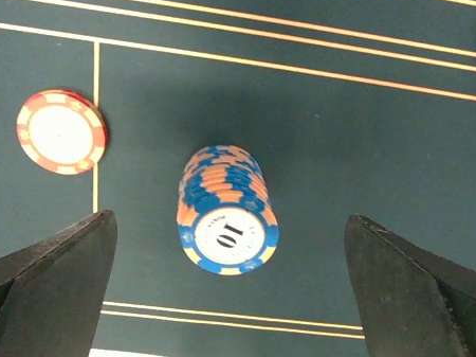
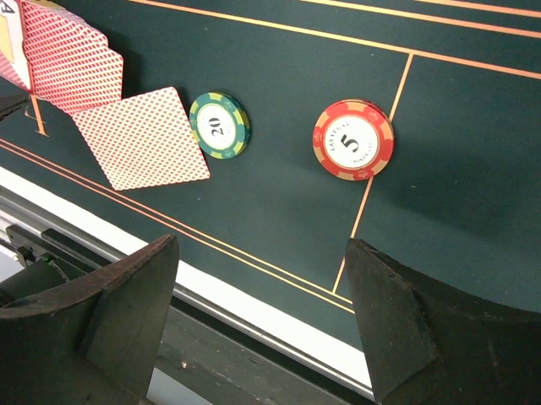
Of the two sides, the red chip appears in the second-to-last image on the left.
